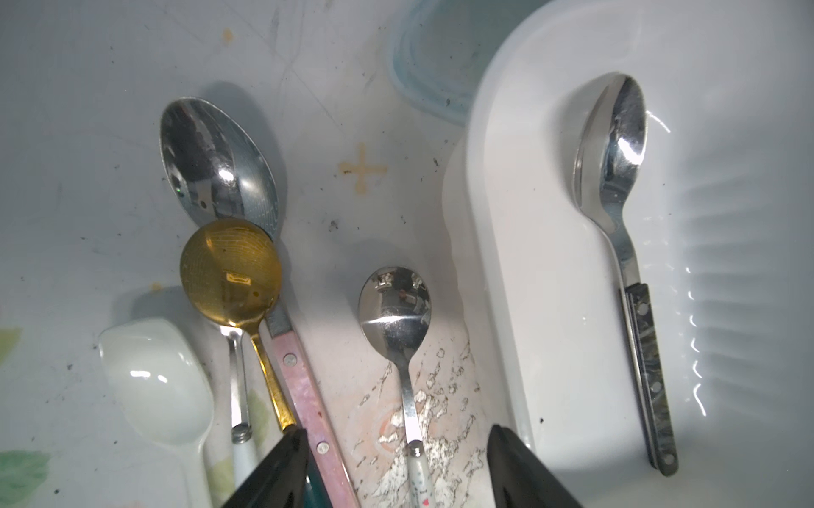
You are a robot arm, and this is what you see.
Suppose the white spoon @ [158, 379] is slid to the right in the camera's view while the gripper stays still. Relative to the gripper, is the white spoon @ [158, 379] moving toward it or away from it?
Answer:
toward it
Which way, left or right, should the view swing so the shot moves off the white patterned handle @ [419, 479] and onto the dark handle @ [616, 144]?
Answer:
right
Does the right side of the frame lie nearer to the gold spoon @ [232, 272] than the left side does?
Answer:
no
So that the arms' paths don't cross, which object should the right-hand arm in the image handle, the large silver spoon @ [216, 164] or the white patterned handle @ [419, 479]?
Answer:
the white patterned handle
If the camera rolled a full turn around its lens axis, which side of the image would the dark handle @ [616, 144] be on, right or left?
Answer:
right
